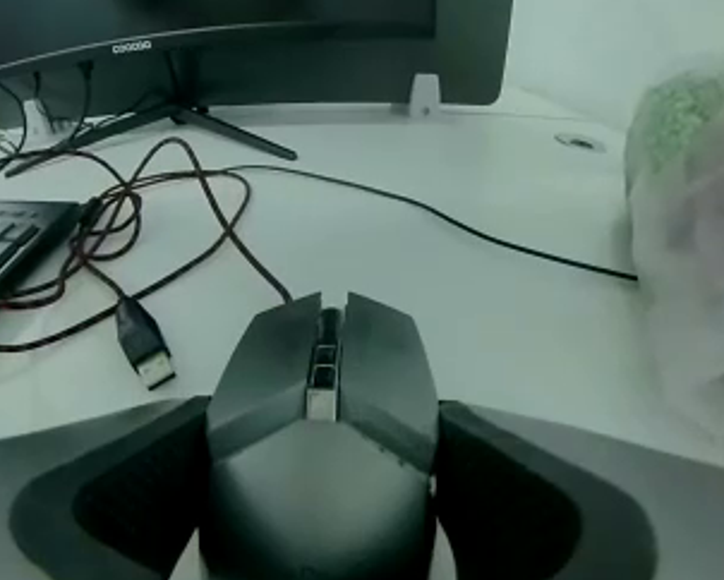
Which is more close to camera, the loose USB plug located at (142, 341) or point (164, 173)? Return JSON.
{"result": "loose USB plug located at (142, 341)"}

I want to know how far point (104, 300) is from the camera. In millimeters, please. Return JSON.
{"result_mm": 159}

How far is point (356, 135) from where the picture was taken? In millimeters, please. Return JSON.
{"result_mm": 381}

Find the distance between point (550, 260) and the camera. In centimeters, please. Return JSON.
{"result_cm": 21.2}

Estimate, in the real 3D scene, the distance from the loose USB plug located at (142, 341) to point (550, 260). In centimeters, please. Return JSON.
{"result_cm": 22.1}

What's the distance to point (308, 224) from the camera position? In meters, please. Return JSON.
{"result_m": 0.230}

